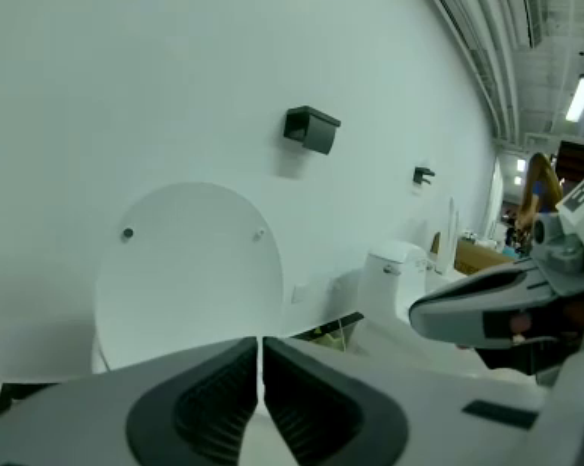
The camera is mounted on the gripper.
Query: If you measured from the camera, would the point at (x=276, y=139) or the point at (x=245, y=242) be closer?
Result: The point at (x=245, y=242)
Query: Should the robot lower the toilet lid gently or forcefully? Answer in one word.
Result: Gently
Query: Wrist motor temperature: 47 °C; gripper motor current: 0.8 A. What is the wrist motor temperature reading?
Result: The wrist motor temperature is 47 °C.
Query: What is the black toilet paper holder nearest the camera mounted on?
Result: It is mounted on the wall.
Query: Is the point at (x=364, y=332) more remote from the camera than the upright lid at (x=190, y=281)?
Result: Yes
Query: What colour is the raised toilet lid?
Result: The raised toilet lid is white.
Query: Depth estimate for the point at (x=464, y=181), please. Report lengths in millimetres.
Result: 2433 mm
